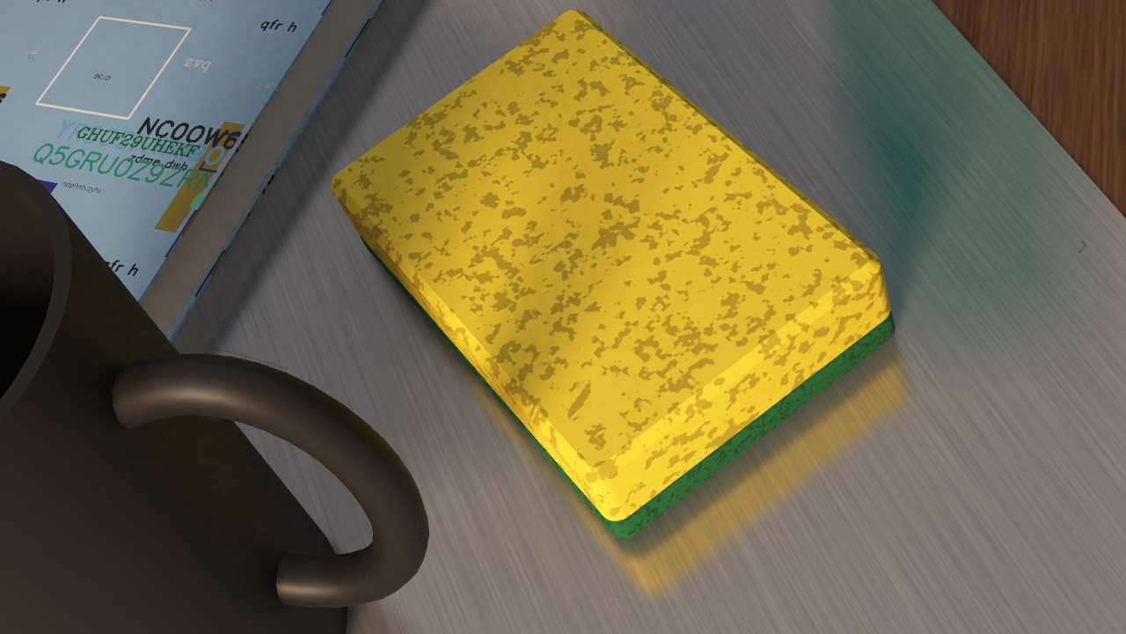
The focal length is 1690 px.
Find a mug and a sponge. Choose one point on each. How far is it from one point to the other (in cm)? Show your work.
Mug: pixel (165, 488), depth: about 28.2 cm
Sponge: pixel (615, 267), depth: about 34.7 cm
Difference across the image: about 8.6 cm
Depth difference = 34.7 - 28.2 = 6.5 cm
Straight-line distance = sqrt(difference across the image^2 + depth difference^2) = sqrt(8.6^2 + 6.5^2) = 10.8 cm
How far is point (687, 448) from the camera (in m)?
0.33
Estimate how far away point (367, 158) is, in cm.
38.7
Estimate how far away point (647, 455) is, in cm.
32.3
